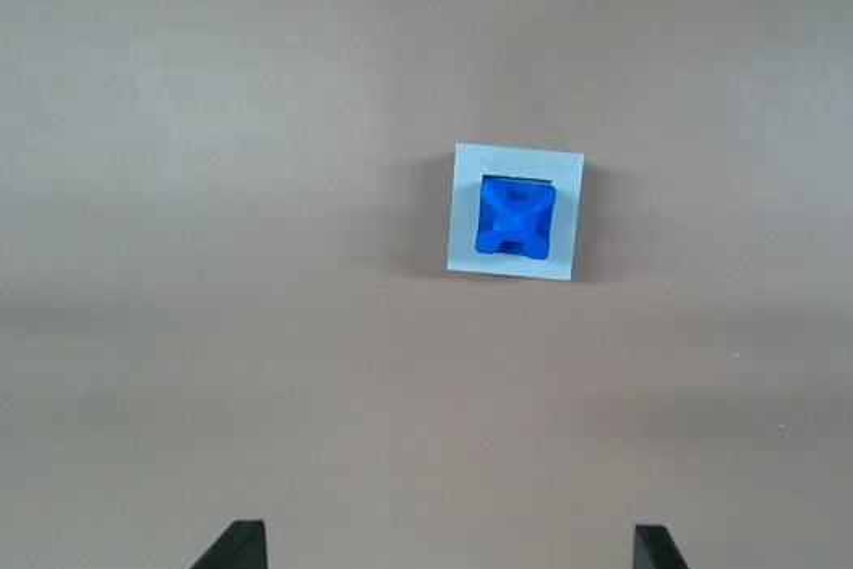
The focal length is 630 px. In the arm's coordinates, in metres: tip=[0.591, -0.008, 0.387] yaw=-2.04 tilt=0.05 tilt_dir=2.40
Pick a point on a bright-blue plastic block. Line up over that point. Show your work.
Bright-blue plastic block: pixel (516, 195)
Where the gripper would land: (497, 289)
Error right in the picture ~ 0.018 m
Error up in the picture ~ 0.080 m
Picture right, in the arm's axes = (cos(yaw), sin(yaw)) = (cos(-2.04), sin(-2.04)) = (-0.452, -0.892)
Picture up, in the arm's axes = (-sin(yaw), cos(yaw)) = (0.892, -0.452)
Move = error right * picture right + error up * picture up = 0.018 * (-0.452, -0.892) + 0.080 * (0.892, -0.452) = (0.063, -0.052) m
New position = tip + move = (0.591, -0.008) + (0.063, -0.052) = (0.654, -0.060) m
Distance to move = sqrt(0.063**2 + (-0.052)**2) = 0.082 m
Lined up already (within 0.02 m)? 0.082 >= 0.02, so no
